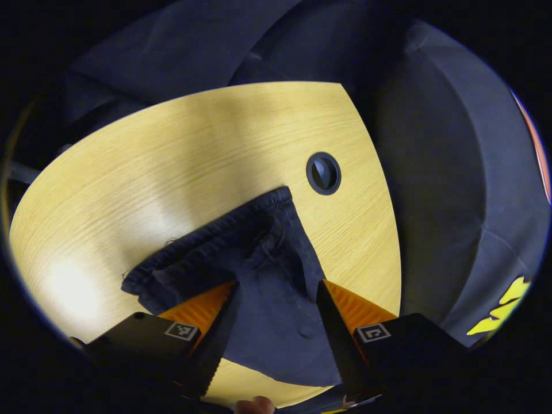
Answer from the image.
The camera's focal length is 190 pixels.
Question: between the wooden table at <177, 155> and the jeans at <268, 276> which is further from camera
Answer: The jeans

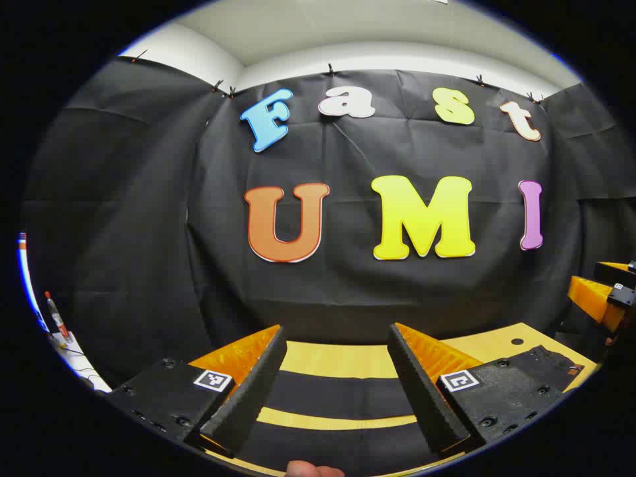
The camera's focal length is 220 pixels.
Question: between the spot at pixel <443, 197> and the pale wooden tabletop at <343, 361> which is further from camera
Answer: The spot at pixel <443, 197>

